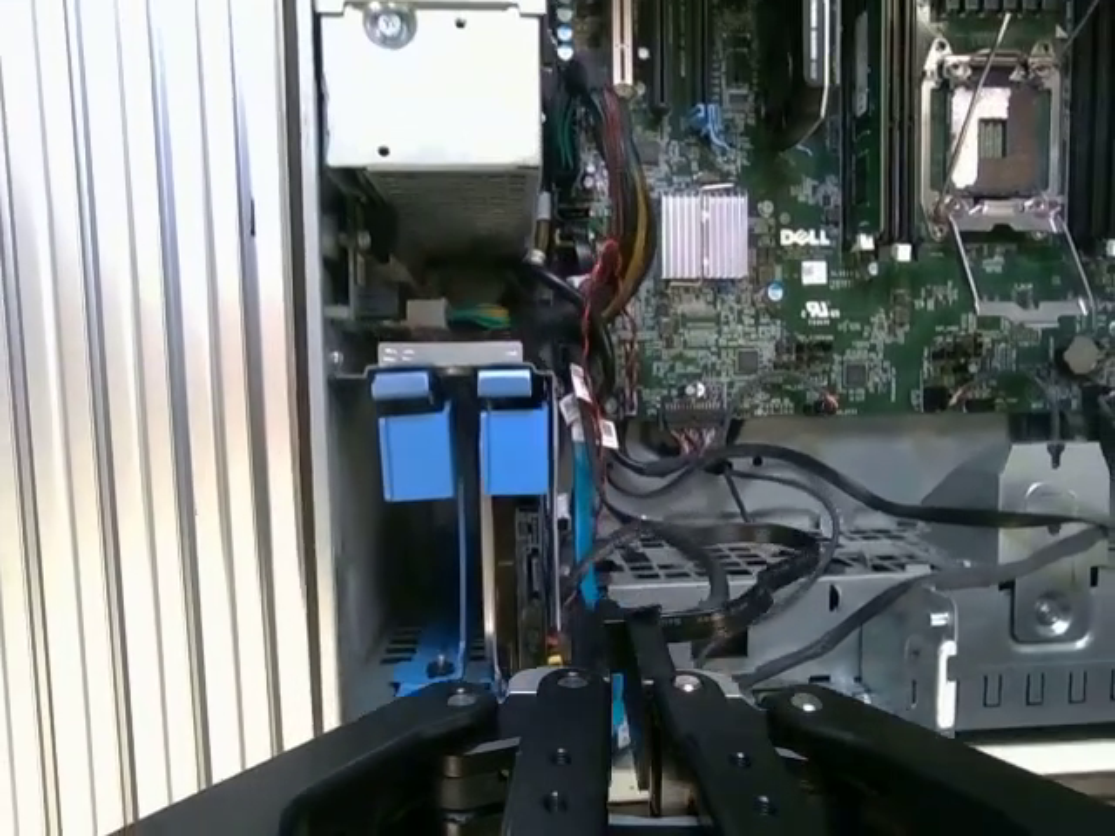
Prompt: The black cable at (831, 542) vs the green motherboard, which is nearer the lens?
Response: I'd say the black cable.

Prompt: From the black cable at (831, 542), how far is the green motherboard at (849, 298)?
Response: Roughly 136 millimeters in a straight line.

